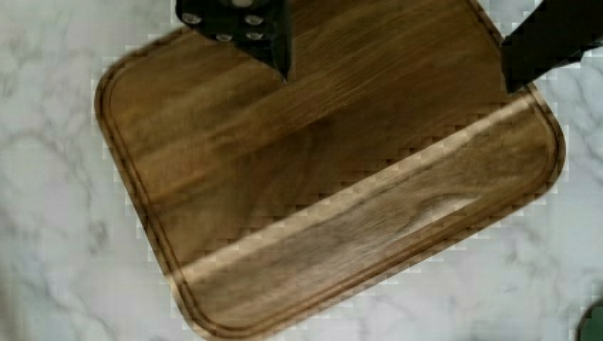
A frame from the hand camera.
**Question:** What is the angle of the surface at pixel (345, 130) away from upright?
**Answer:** 89°

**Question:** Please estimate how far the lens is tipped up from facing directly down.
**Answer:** 10°

